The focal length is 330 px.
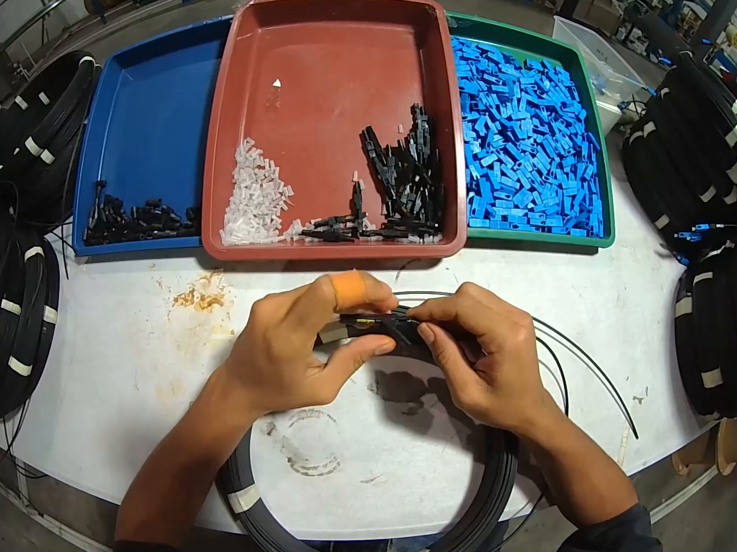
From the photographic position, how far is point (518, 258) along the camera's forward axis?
36.6 cm

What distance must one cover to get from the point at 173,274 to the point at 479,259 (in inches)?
13.77

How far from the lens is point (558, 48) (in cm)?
35.9

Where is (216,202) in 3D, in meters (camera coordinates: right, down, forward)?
(-0.156, -0.078, 0.309)

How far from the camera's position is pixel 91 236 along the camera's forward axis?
32.1cm

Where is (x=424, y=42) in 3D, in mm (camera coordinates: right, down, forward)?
(75, -311, 353)

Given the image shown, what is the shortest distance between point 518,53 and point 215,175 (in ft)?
1.443

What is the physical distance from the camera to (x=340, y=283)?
17.1 cm

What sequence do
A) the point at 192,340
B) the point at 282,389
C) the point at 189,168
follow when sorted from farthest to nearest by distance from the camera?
the point at 189,168
the point at 192,340
the point at 282,389

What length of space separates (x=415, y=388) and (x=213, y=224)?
0.845ft

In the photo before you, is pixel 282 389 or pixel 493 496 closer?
pixel 282 389

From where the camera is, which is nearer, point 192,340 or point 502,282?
point 192,340

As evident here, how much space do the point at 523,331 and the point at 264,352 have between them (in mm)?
162

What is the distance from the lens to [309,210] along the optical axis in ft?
1.156

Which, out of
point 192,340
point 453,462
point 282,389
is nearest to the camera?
point 282,389

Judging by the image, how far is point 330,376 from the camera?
21.1 centimetres

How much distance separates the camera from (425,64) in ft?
1.179

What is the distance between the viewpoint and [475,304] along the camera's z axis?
214mm

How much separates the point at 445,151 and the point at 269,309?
0.839 feet

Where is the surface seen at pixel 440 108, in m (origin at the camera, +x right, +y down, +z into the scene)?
(0.085, -0.198, 0.347)

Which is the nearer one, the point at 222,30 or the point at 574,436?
the point at 574,436

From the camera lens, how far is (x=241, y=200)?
341mm

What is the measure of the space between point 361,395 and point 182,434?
0.545ft
